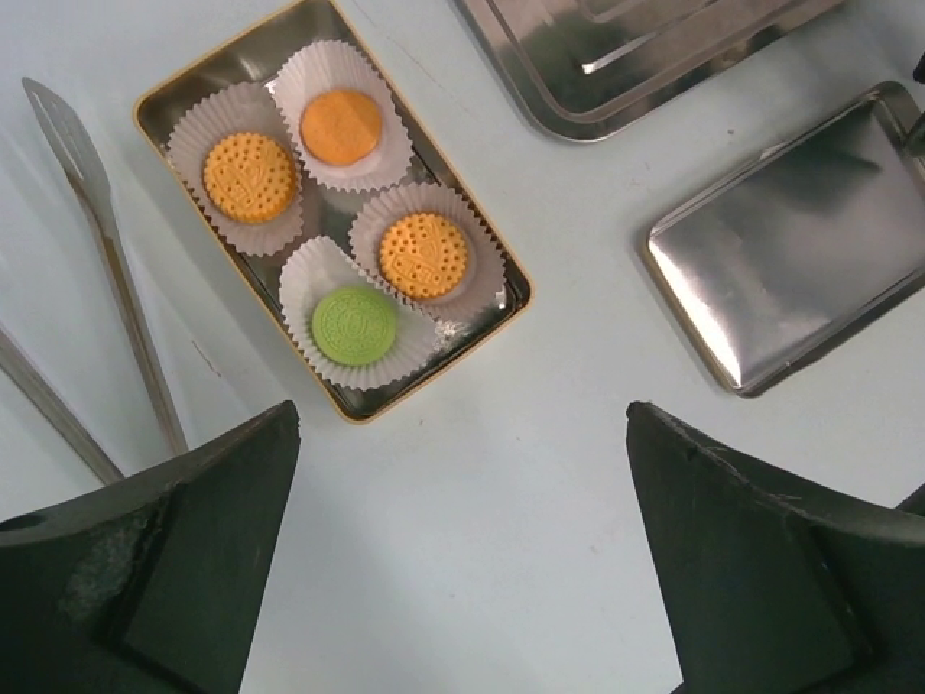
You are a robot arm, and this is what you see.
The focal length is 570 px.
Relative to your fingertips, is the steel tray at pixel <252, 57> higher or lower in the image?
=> higher
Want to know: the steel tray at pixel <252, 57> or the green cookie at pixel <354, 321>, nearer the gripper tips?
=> green cookie
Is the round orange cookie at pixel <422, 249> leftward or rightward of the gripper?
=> left
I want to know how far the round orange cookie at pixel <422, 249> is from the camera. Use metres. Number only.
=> 0.310
